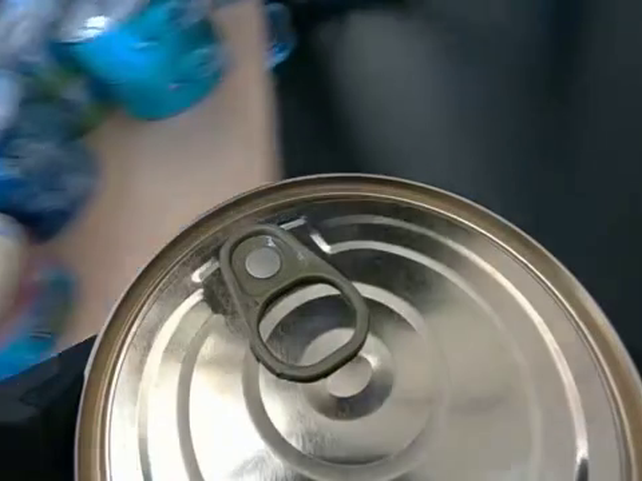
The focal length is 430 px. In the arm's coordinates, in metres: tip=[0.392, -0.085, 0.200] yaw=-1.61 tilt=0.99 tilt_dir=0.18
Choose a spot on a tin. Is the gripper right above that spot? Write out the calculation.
Tin: pixel (364, 340)
Spot straight below the gripper: (340, 319)
Error right in the image ≈ 0.011 m
Error up in the image ≈ -0.018 m
Image right, in the arm's axes = (cos(yaw), sin(yaw)) = (cos(-1.61), sin(-1.61)) = (-0.039, -0.999)
Image up, in the arm's axes = (-sin(yaw), cos(yaw)) = (0.999, -0.039)
Move = error right × image right + error up × image up = 0.011 × (-0.039, -0.999) + (-0.018) × (0.999, -0.039) = (-0.018, -0.010) m
Target = tip + move = (0.392, -0.085) + (-0.018, -0.010) = (0.374, -0.095) m
Length of the move = √((-0.018)² + (-0.010)²) = 0.021 m
Lined up (within 0.02 m)? 0.021 ≥ 0.02, so no
